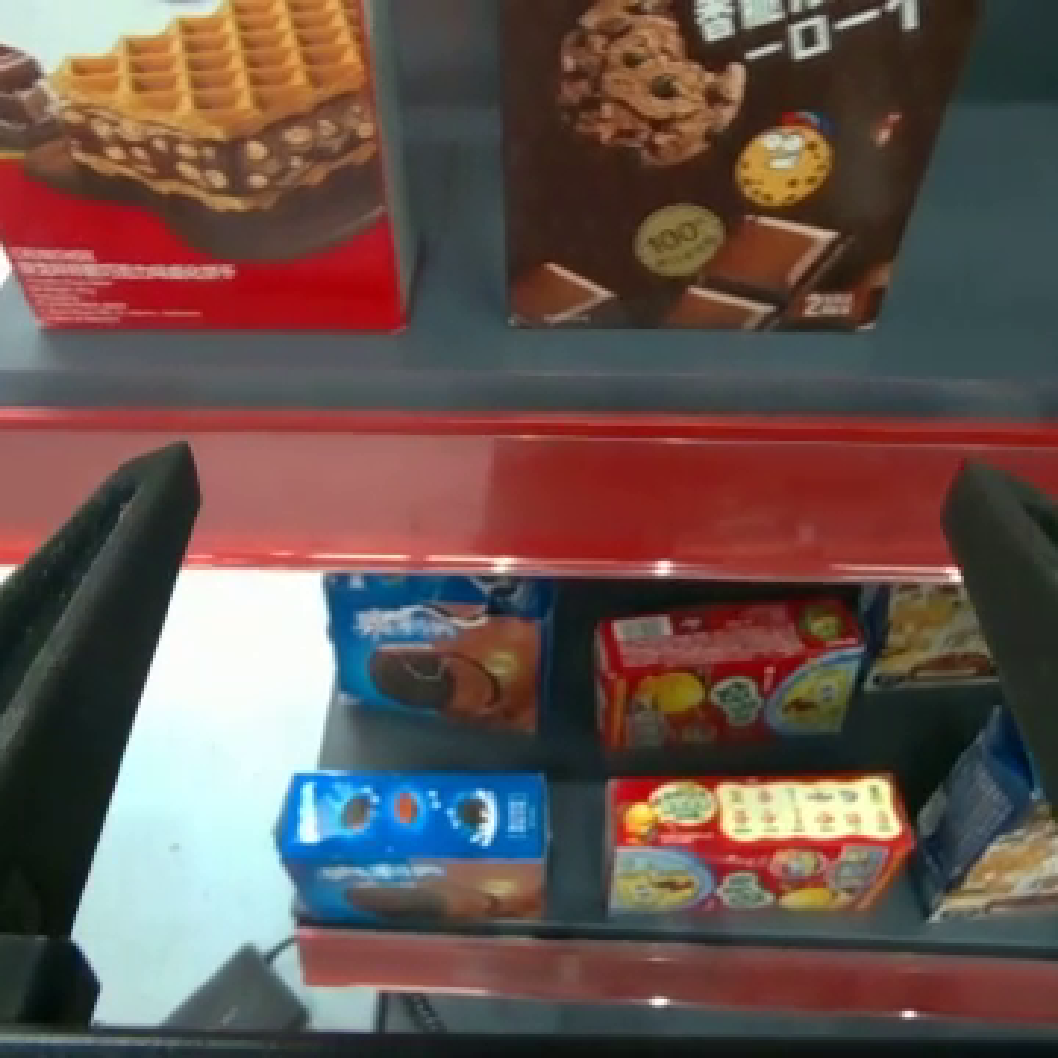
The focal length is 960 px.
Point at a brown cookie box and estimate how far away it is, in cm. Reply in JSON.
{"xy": [730, 148], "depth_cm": 20.3}
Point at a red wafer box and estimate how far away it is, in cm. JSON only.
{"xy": [186, 148], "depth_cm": 20.7}
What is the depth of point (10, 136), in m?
0.21
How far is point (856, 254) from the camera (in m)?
0.22
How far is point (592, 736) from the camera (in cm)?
59.2
